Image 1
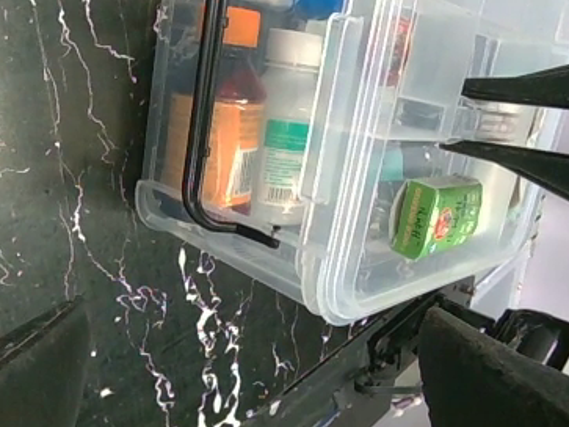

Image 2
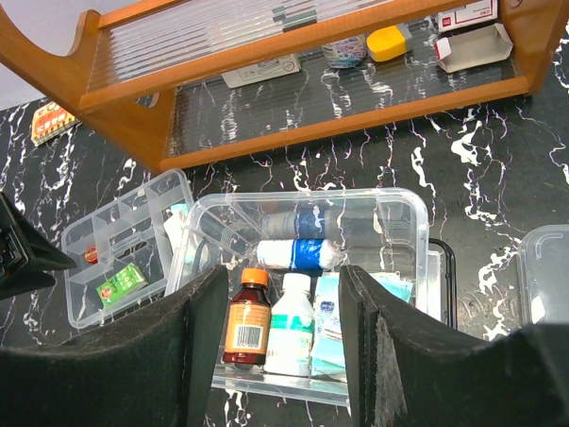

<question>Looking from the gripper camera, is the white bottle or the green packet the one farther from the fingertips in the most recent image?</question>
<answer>The green packet.</answer>
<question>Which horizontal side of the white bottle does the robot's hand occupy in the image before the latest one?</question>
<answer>Left.</answer>
